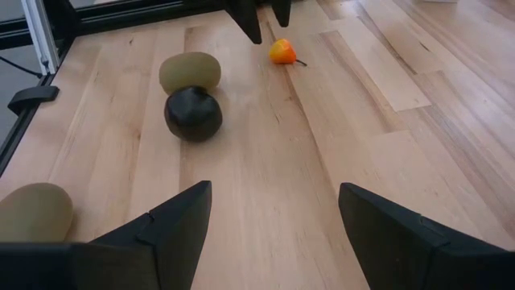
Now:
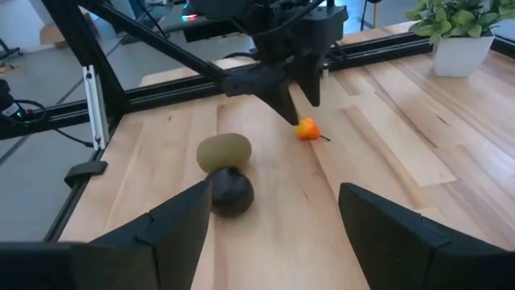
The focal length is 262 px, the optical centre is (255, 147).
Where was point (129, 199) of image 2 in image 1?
[85, 125]
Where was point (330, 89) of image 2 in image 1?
[310, 12]
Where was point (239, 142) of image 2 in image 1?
[206, 61]
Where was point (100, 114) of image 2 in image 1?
[45, 35]
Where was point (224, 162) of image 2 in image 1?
[188, 81]
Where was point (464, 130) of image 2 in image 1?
[445, 57]
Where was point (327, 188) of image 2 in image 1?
[301, 114]
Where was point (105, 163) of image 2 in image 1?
[57, 89]
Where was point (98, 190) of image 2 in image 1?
[50, 117]
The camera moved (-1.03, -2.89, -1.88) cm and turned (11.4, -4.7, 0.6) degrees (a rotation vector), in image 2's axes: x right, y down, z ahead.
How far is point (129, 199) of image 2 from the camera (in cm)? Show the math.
Same point in image 1: (85, 125)
Lens distortion: small
Without the rotation = (85, 125) rotated by (-11.4, 4.7, -0.6) degrees = (114, 179)
Shift in y = 179 − 199 = -20 px
Pixels from centre = 179 − 147 = 32 px
Depth = (focal length × move down − pixels from centre × move ahead) / shift = (262 × (-2.89) − 32 × (-1.88)) / (-20) = (-757.18 − (-60.16)) / (-20) = -697.02 / (-20) = 34.9 cm
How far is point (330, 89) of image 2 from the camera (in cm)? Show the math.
Same point in image 1: (310, 12)
Lens distortion: small
Without the rotation = (310, 12) rotated by (-11.4, 4.7, -0.6) degrees = (327, 70)
Shift in y = 70 − 89 = -19 px
Pixels from centre = 70 − 147 = -77 px
Depth = (focal length × move down − pixels from centre × move ahead) / shift = (262 × (-2.89) − (-77) × (-1.88)) / (-19) = (-757.18 − 144.76) / (-19) = -901.94 / (-19) = 47.5 cm
